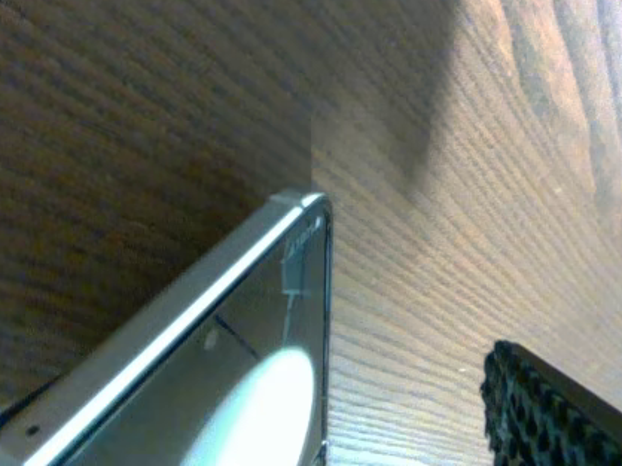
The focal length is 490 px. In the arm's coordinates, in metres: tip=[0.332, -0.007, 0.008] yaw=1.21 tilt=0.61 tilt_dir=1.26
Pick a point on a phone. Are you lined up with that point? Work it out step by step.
Phone: at (197, 392)
Spot straight below the gripper: (280, 337)
Error right in the picture ≈ -0.021 m
Error up in the picture ≈ 0.002 m
Picture right, in the arm's axes = (cos(yaw), sin(yaw)) = (cos(1.21), sin(1.21)) = (0.353, 0.936)
Picture up, in the arm's axes = (-sin(yaw), cos(yaw)) = (-0.936, 0.353)
Move = error right × picture right + error up × picture up = -0.021 × (0.353, 0.936) + 0.002 × (-0.936, 0.353) = (-0.009, -0.019) m
Target = tip + move = (0.332, -0.007) + (-0.009, -0.019) = (0.323, -0.026) m
Distance to move = √((-0.009)² + (-0.019)²) = 0.021 m
Lined up (within 0.02 m)? 0.021 ≥ 0.02, so no
